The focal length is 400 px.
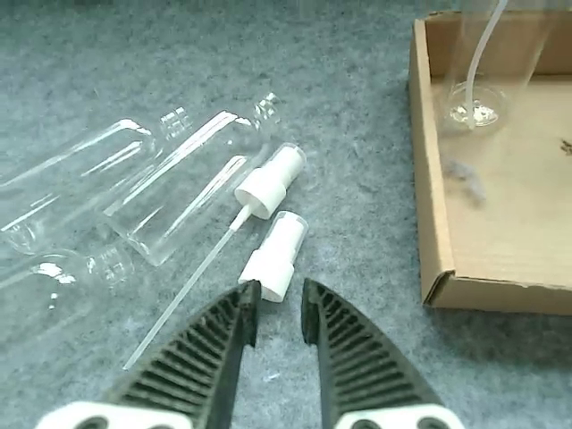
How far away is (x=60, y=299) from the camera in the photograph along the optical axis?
208 mm

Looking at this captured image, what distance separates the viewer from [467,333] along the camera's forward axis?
7.08 inches

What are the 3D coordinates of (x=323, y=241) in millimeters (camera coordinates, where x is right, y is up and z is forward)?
(14, -14, 209)

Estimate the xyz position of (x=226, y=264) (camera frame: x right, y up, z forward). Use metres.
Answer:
(-0.036, -0.025, 0.209)

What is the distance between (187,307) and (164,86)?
16.1 cm

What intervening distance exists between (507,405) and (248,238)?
5.44 inches

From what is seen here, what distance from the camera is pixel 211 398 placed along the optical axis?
3.23 inches

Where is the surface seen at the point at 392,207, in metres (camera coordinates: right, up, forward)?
(0.051, 0.004, 0.214)

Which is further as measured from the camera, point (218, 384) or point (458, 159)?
point (458, 159)

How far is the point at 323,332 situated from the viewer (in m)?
0.105

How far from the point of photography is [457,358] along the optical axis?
175 millimetres

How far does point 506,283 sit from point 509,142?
0.108 metres

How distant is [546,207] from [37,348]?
10.28 inches

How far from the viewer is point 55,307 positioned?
0.206 m

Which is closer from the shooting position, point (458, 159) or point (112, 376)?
point (112, 376)

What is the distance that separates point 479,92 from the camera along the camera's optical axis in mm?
218

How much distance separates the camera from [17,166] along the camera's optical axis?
25.6 cm

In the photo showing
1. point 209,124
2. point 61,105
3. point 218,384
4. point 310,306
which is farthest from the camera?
point 61,105

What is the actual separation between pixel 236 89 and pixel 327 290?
0.616ft

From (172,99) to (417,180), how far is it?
0.560 feet

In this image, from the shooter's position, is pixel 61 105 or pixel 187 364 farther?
pixel 61 105

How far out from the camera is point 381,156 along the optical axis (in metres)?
0.231

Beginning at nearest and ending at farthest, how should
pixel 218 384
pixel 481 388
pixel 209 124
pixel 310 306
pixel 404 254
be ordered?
pixel 218 384 → pixel 310 306 → pixel 481 388 → pixel 404 254 → pixel 209 124
